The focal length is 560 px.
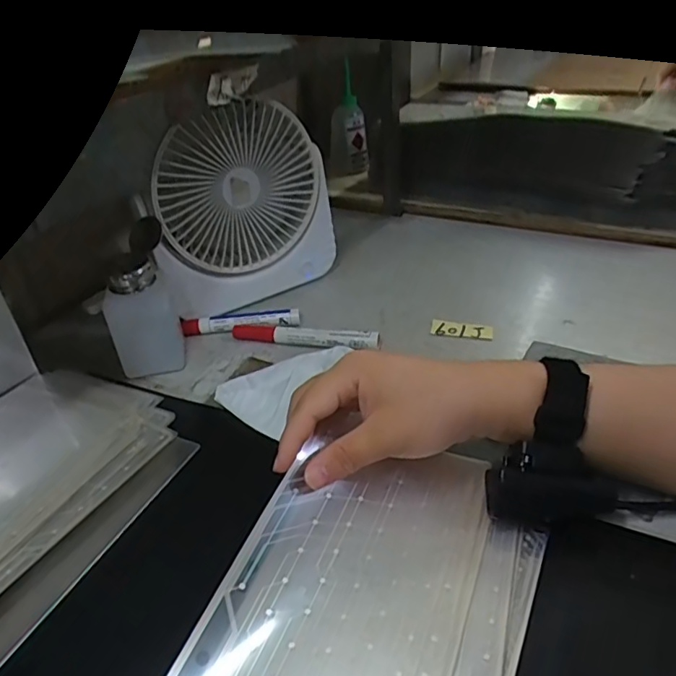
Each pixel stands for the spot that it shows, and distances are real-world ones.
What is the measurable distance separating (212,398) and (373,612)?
0.23 meters

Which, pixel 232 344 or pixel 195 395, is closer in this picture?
pixel 195 395

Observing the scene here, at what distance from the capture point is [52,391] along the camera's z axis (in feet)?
1.49

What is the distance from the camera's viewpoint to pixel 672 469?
321 mm

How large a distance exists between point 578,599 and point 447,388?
13.3 cm

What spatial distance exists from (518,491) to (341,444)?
0.11 m

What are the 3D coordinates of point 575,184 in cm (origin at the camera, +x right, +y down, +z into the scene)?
(28.8, -18.6, 67.3)

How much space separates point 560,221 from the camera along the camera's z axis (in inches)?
28.84

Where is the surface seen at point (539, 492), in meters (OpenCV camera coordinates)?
(0.119, 0.091, 0.327)

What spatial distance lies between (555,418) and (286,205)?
35.2cm

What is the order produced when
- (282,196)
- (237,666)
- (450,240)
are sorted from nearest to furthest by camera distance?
(237,666) → (282,196) → (450,240)

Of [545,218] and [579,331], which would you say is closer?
[579,331]

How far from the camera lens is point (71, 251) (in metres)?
0.62

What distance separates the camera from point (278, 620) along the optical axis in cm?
29.6

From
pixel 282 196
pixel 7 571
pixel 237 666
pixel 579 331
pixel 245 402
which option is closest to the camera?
pixel 237 666

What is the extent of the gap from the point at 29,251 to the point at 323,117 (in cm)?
52.2

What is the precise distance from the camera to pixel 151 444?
0.40 metres

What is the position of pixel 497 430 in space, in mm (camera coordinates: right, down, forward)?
(99, 57, 343)

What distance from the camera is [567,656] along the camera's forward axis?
0.917ft

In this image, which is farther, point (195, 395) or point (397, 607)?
point (195, 395)

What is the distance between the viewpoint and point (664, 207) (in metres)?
0.68

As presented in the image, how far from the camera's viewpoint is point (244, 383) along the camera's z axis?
471mm

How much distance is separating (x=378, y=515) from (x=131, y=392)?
0.23 m
